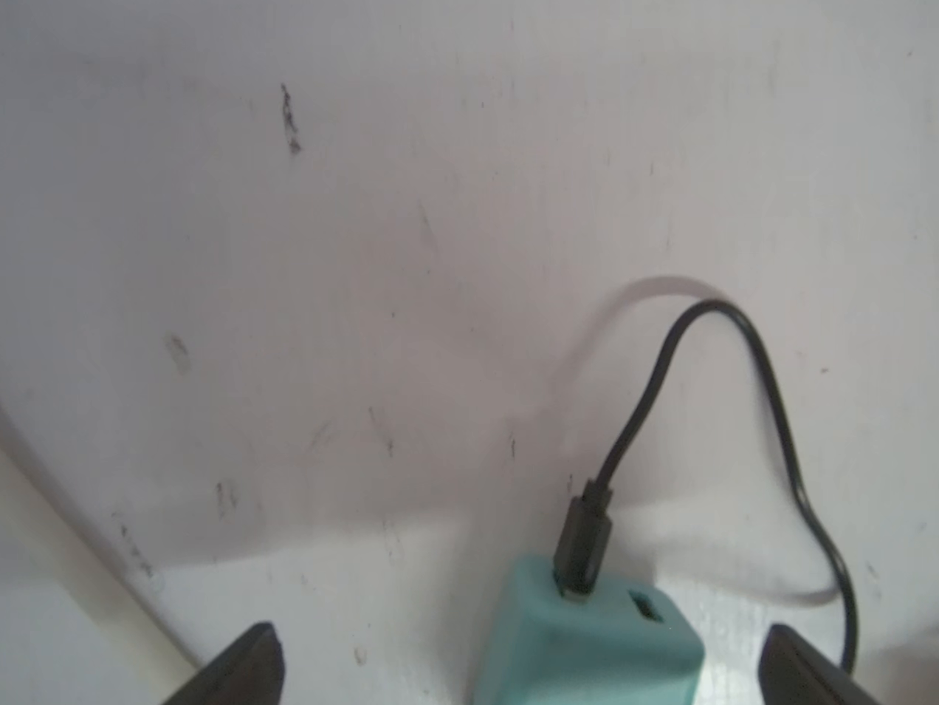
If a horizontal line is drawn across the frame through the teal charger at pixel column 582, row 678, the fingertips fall above it.
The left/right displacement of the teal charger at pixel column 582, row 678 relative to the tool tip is 0.020 metres to the right.
